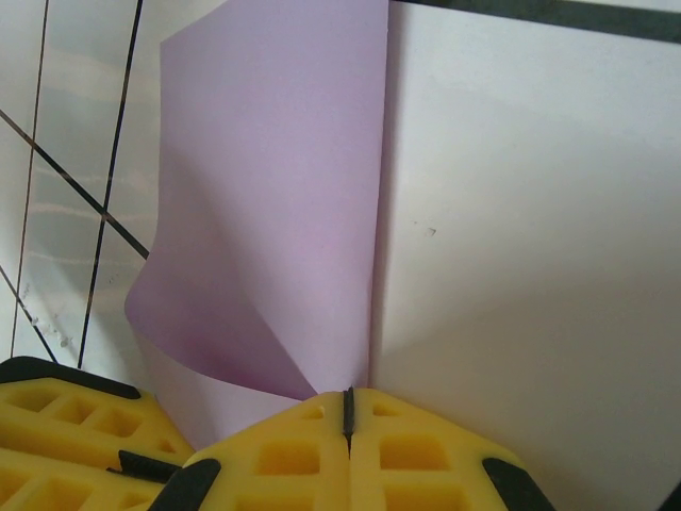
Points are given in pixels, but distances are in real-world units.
The straight-line distance between the spot at (147, 268) and the spot at (507, 485) is 145 millimetres.
Between the spot at (79, 328) and the spot at (278, 341), the more distant from the lens is the spot at (79, 328).
Taking depth into account, the spot at (79, 328) and the spot at (329, 30) are 188 millimetres apart.
Taking the spot at (507, 485) as the reference, the spot at (149, 485) is farther away by 38 millimetres.
The spot at (149, 485) and the spot at (278, 341) are 45 millimetres apart.
